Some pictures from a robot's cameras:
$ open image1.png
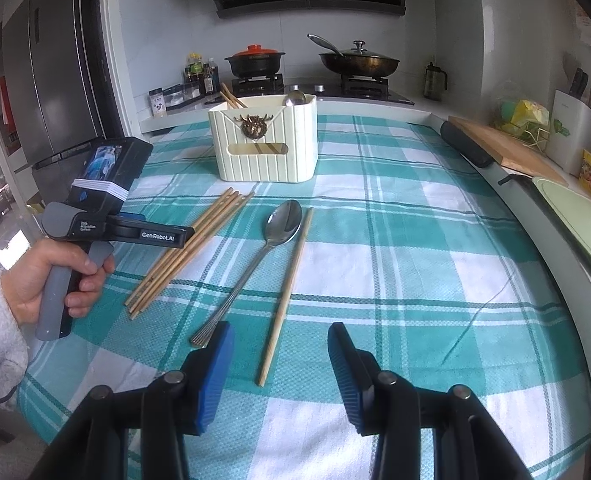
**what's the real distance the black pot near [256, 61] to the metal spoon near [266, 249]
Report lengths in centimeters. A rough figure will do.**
Looks like 92cm.

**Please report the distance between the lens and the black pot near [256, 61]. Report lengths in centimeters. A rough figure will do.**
Roughly 85cm.

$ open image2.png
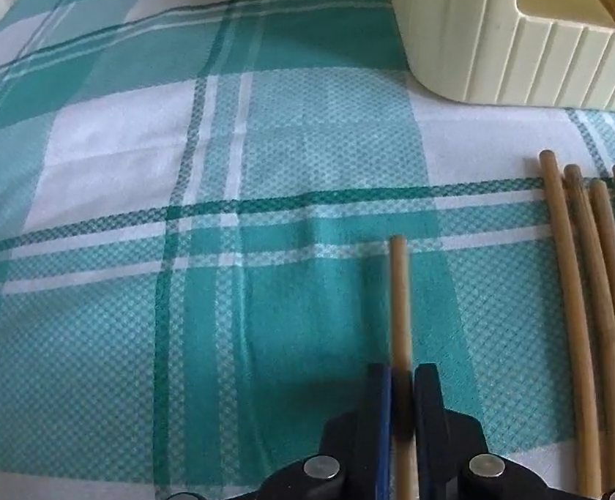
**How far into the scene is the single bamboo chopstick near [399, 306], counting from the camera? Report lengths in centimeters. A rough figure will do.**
I'd estimate 13cm.

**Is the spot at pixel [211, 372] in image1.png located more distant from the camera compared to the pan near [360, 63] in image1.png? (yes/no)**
No.

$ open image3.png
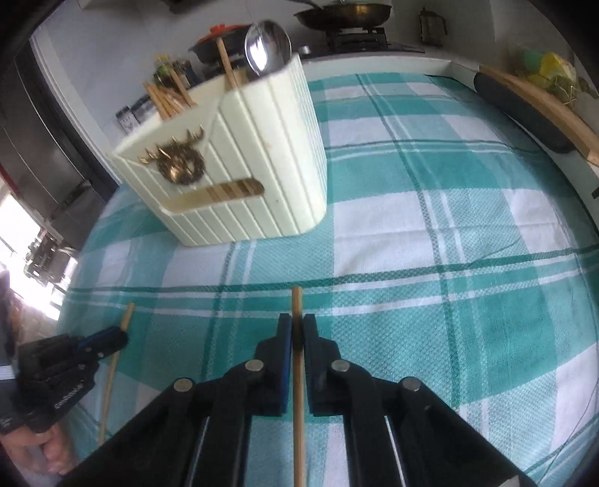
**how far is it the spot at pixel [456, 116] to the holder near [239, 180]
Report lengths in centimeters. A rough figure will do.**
I get 34cm.

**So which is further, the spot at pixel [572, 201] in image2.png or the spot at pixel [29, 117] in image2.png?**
The farther one is the spot at pixel [29, 117] in image2.png.

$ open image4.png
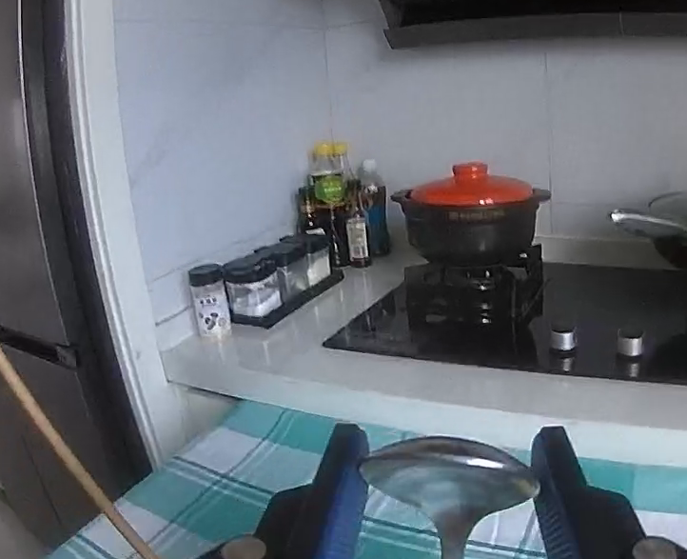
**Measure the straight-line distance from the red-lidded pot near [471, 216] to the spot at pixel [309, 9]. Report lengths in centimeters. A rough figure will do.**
Looks like 65cm.

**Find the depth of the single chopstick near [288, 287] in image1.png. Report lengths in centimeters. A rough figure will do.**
24cm or so.

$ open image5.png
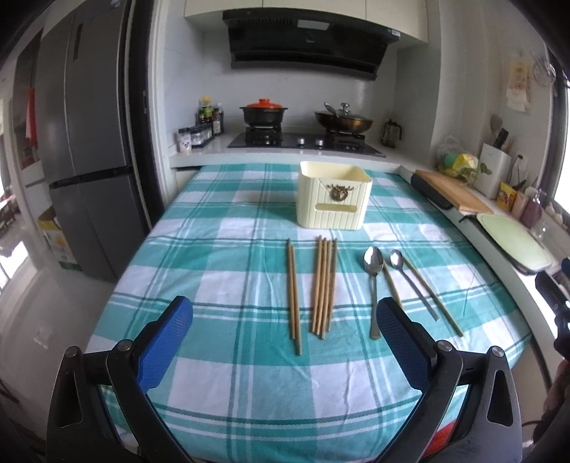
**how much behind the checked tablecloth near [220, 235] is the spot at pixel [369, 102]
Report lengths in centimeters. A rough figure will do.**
By about 72cm.

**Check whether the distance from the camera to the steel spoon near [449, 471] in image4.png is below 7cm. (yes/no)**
No.

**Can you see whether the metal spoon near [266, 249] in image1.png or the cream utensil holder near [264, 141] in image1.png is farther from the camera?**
The cream utensil holder, I'd say.

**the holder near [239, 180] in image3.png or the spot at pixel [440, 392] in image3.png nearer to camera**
The closer one is the spot at pixel [440, 392] in image3.png.

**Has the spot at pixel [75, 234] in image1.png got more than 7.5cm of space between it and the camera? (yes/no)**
Yes.

